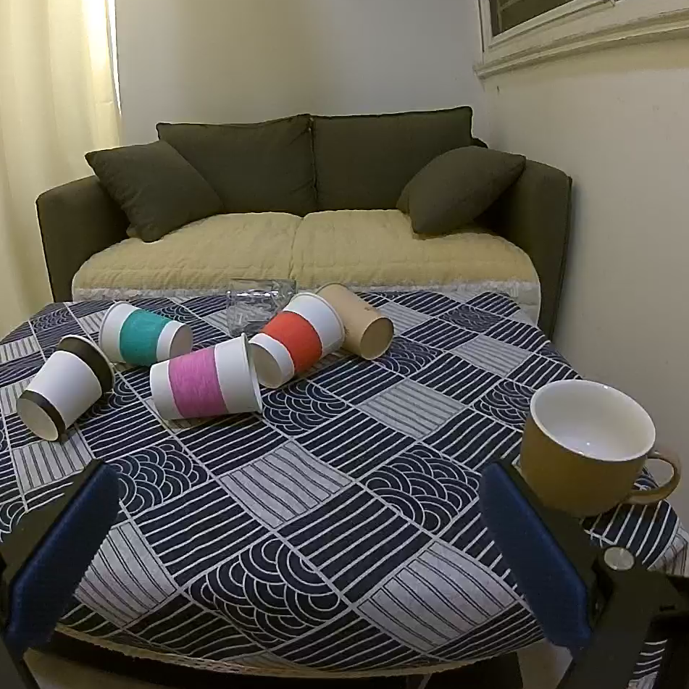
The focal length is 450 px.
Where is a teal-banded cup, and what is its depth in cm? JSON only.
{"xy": [137, 337], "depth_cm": 46.9}
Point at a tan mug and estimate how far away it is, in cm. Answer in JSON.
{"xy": [567, 461], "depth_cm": 23.4}
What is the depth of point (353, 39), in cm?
131.7
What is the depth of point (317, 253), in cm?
103.0
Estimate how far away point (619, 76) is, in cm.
56.8
